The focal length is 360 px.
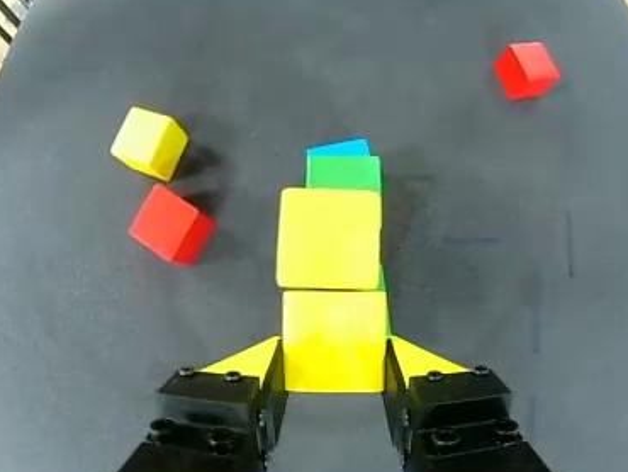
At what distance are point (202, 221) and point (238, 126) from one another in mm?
66

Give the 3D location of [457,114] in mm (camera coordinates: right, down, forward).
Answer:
(91, -77, 207)

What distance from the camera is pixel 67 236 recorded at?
199 millimetres

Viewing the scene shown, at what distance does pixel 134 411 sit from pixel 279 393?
149 mm

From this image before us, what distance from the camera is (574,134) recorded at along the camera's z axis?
20.3 centimetres

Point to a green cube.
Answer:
(345,174)

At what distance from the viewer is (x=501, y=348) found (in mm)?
184

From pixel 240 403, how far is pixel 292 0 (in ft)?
0.847

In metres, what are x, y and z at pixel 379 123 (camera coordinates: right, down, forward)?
(0.039, -0.068, 0.206)

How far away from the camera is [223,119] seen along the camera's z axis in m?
0.209

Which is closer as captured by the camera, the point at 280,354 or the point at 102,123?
the point at 280,354

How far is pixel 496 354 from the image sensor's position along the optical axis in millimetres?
184

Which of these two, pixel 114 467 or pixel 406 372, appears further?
pixel 114 467

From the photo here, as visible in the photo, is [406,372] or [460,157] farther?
[460,157]

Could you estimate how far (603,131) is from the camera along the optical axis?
204 mm

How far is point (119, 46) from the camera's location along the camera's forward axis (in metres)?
0.221

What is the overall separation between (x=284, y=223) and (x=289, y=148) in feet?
0.366

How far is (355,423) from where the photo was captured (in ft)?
0.591
